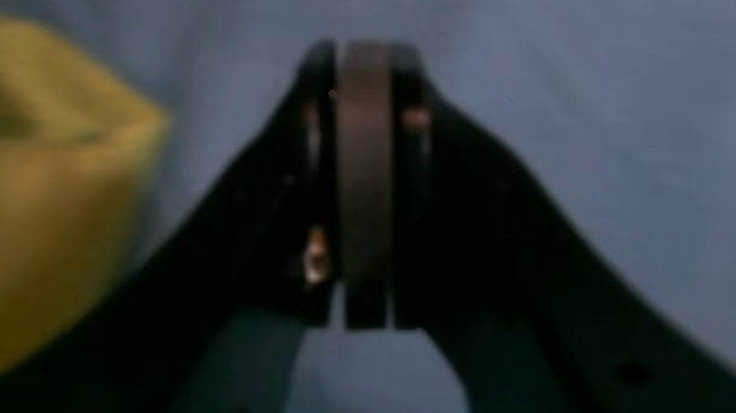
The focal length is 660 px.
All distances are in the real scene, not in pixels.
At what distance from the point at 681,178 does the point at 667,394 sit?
6.14 inches

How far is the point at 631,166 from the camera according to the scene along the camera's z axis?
19.7cm

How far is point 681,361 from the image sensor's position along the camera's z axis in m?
0.059

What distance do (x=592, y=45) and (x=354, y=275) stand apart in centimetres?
14.3

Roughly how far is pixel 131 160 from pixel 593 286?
17.8 cm

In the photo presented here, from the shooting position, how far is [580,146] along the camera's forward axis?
0.199 m

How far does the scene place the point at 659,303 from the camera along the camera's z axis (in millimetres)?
192

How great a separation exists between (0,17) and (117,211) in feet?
0.291

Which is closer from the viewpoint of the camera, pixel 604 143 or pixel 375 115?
pixel 375 115

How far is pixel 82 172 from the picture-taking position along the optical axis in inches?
8.41

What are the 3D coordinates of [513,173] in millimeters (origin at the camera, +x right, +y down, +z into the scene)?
(18, -4, 83)

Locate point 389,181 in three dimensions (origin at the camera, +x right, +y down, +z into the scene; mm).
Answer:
(3, -4, 91)

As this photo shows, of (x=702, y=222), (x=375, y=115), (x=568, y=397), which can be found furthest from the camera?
(x=702, y=222)

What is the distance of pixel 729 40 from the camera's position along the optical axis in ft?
0.644

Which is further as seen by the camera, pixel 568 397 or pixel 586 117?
pixel 586 117

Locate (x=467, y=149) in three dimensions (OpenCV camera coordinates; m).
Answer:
(0.013, -0.008, 0.086)

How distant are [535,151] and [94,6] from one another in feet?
0.527

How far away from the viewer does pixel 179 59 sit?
0.223 metres

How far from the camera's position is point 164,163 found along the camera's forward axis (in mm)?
218

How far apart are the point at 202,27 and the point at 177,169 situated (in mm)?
50

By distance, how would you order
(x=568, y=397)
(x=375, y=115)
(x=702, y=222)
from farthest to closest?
(x=702, y=222), (x=375, y=115), (x=568, y=397)

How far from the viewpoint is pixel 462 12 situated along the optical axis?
0.210m
